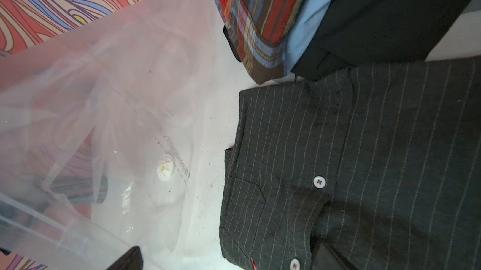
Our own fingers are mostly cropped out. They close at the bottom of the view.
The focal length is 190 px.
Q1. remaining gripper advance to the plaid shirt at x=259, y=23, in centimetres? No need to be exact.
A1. Around 14 cm.

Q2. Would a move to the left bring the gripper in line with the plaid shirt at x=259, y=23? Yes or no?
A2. No.

